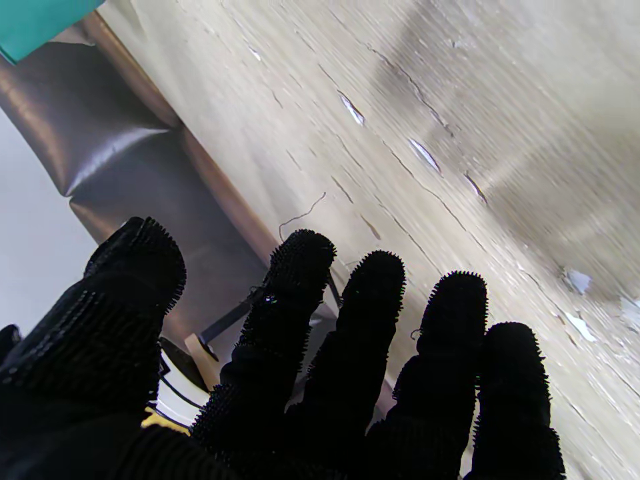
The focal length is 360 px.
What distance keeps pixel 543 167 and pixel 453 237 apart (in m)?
0.063

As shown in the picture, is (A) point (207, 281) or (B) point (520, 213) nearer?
(B) point (520, 213)

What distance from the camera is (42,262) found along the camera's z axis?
520 millimetres

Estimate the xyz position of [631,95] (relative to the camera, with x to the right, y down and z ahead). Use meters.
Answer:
(0.067, -0.031, 0.084)

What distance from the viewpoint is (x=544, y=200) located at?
0.390 ft

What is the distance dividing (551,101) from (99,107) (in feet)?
2.195

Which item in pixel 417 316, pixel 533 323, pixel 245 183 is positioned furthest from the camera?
pixel 245 183

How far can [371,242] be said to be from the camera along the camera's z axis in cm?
25.7

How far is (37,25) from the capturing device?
1.342 ft

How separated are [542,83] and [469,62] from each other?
2.2cm

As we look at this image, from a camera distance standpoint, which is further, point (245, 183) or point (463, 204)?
point (245, 183)

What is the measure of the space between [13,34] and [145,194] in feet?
0.796

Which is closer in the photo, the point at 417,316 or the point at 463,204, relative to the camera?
the point at 463,204

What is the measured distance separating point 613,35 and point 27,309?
0.657 meters

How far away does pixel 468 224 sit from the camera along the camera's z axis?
0.157 m

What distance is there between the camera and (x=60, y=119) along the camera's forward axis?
572 mm

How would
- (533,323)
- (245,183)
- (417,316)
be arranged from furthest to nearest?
(245,183) > (417,316) > (533,323)

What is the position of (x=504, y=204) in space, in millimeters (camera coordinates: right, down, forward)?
(65, -12, 134)

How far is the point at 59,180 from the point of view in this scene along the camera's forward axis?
0.554 m

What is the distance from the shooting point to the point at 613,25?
7.9 cm

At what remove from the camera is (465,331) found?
0.361ft

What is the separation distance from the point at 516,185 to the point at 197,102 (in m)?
0.393

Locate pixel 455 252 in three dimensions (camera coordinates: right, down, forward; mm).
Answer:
(64, 6, 179)
